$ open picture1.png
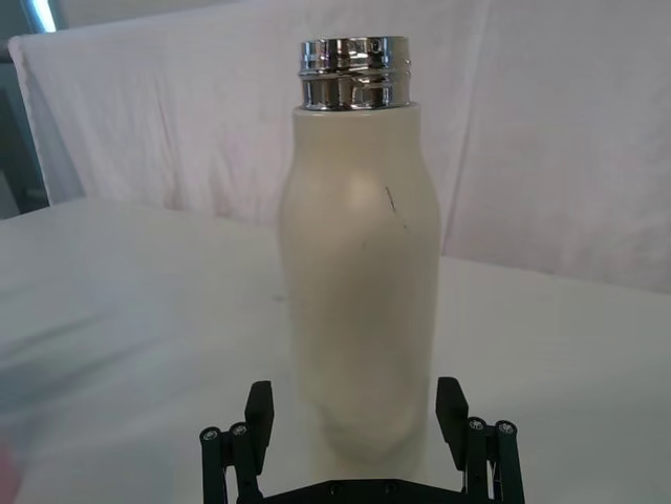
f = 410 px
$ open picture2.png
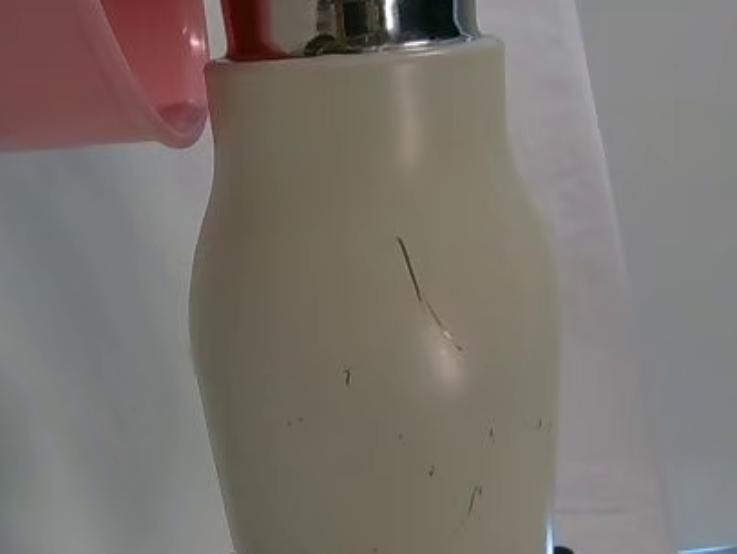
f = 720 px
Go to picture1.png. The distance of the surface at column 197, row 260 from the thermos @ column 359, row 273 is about 41.8 cm.
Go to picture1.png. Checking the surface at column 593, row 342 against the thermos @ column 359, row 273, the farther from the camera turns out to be the surface at column 593, row 342.
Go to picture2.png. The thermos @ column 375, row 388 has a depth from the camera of 10.8 cm.
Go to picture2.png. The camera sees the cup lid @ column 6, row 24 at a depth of 9.0 cm.
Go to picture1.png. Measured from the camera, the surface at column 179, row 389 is 30.7 cm away.
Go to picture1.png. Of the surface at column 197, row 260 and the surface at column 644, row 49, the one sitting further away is the surface at column 197, row 260.
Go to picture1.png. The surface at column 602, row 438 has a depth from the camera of 25.0 cm.
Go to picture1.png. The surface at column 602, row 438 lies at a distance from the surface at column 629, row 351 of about 10.7 cm.
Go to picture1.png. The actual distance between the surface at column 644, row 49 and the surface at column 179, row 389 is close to 48.5 cm.
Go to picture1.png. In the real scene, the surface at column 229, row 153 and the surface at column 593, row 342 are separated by 54.7 cm, point to point.
